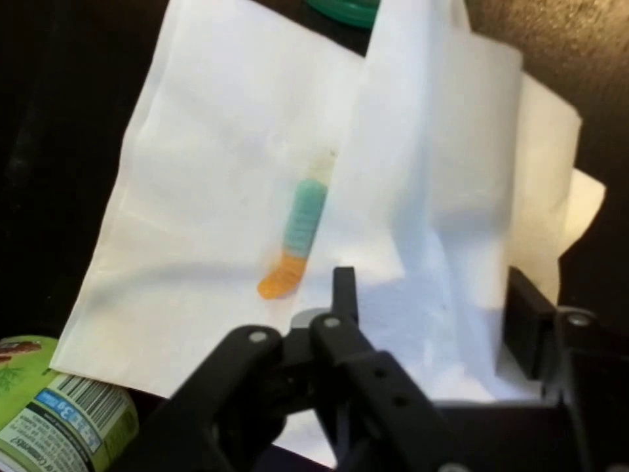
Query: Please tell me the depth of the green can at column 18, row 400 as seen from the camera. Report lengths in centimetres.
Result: approx. 18.9 cm
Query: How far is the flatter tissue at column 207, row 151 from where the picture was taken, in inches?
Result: approx. 7.4 in
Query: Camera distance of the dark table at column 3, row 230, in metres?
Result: approx. 0.214 m
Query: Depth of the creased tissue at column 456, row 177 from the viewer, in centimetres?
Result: approx. 15.0 cm
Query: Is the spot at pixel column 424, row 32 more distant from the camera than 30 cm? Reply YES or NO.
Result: NO
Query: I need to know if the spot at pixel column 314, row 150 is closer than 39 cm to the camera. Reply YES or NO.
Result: YES
